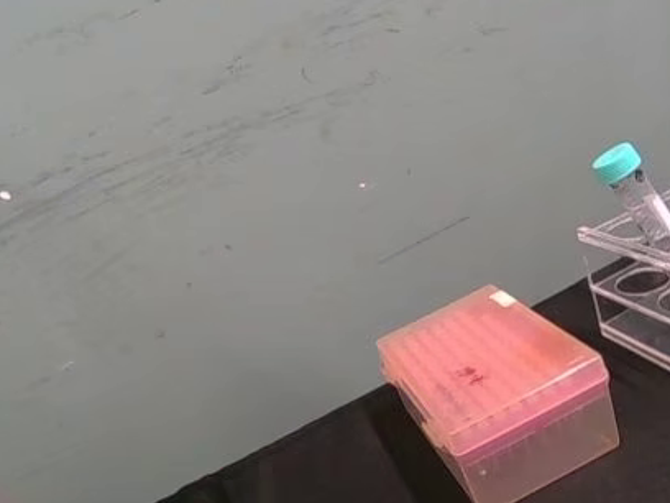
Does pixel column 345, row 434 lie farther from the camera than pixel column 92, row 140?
No.
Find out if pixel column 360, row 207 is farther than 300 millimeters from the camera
Yes.
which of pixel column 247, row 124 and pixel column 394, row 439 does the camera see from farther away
Pixel column 247, row 124.
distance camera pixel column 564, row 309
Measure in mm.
436 millimeters.
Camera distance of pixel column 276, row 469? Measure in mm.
396 millimeters.
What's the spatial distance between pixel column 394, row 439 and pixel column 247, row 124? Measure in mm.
378 millimeters.
